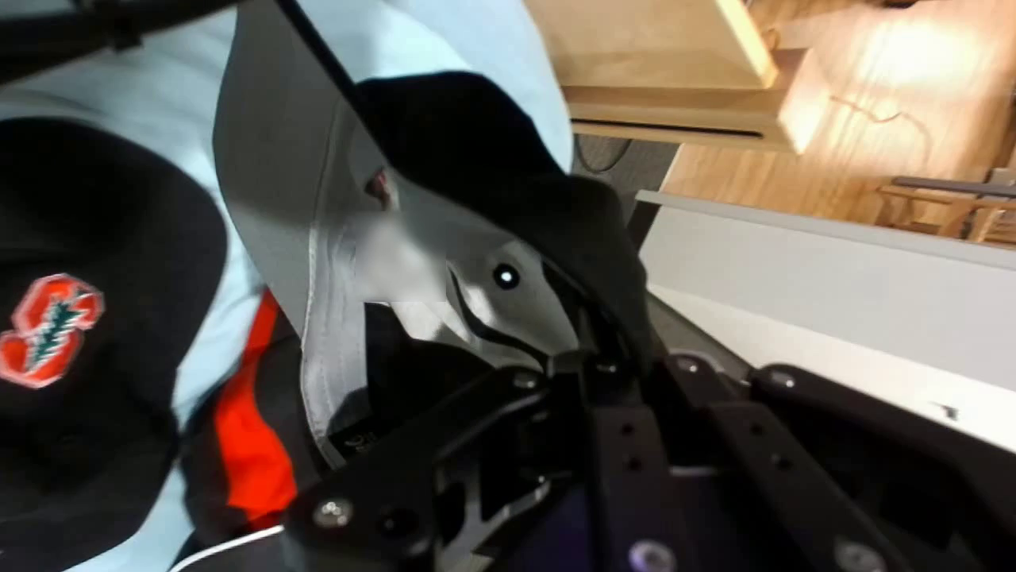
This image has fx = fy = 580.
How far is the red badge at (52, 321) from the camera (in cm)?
28.0
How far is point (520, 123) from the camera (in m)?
0.164
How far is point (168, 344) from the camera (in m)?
0.367
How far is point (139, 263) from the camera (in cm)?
34.2
